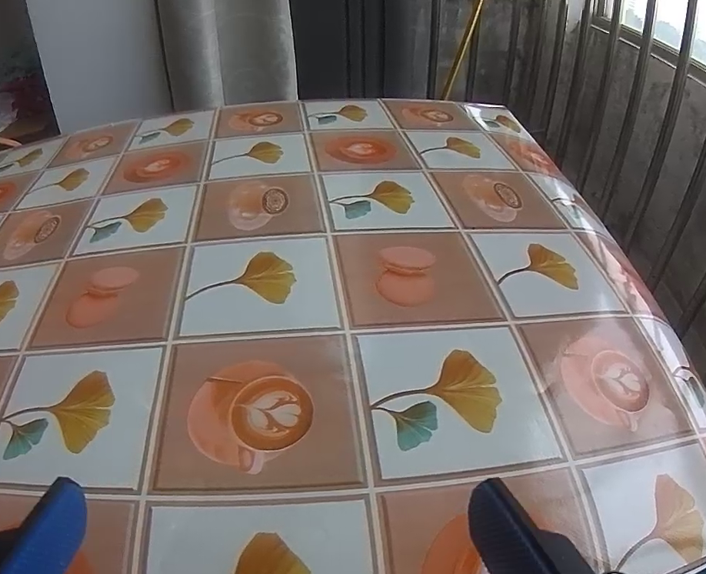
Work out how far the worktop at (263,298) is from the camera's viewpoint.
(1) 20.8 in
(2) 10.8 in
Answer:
2
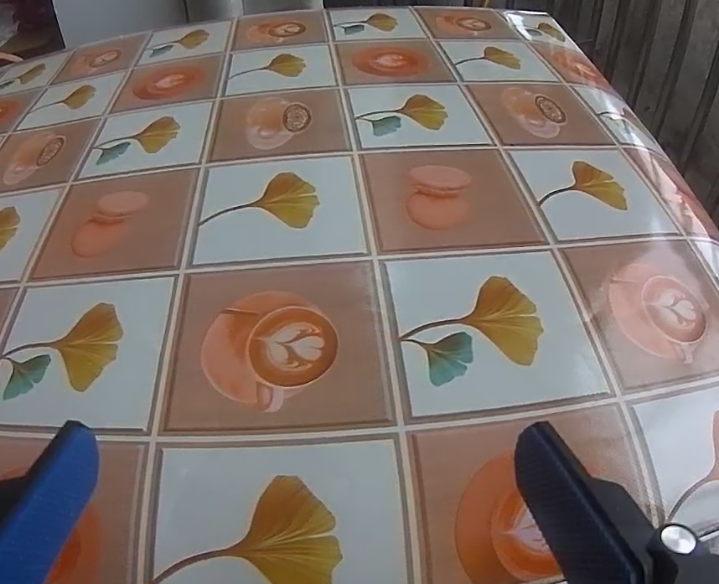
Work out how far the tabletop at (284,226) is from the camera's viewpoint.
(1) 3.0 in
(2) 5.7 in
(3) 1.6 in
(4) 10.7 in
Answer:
4
